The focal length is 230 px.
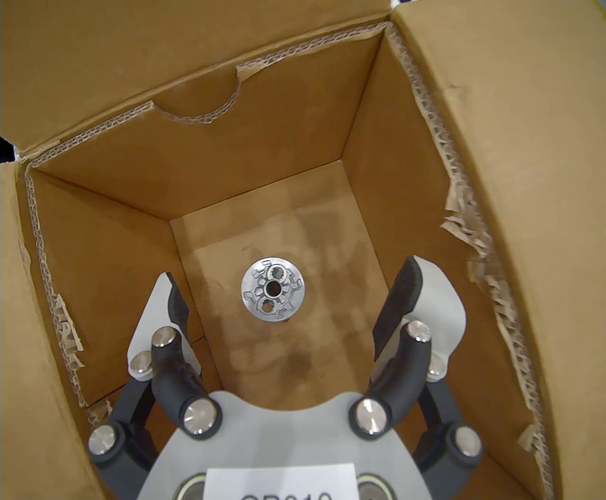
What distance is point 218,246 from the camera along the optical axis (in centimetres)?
26.0

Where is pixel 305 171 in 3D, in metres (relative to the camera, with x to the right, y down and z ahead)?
(0.007, -0.088, 0.264)

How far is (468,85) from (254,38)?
4.46 inches

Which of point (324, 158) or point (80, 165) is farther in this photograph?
point (324, 158)

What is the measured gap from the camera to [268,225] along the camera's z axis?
0.26 meters

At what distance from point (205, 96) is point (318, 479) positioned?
172 mm

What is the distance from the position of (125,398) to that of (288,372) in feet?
0.67

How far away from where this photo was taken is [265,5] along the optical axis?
10.0 cm

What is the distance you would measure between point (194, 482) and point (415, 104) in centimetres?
17.3

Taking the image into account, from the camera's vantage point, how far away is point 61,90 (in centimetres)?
10.1

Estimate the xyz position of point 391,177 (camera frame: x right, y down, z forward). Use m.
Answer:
(0.071, -0.054, 0.172)

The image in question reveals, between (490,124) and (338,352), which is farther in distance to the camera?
(338,352)

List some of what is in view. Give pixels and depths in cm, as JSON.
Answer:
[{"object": "box walls", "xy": [117, 189], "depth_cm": 17.7}]

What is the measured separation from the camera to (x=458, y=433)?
0.201 feet

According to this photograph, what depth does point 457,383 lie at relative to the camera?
6.76 inches

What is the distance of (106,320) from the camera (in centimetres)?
14.5

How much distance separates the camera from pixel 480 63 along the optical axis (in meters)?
0.11
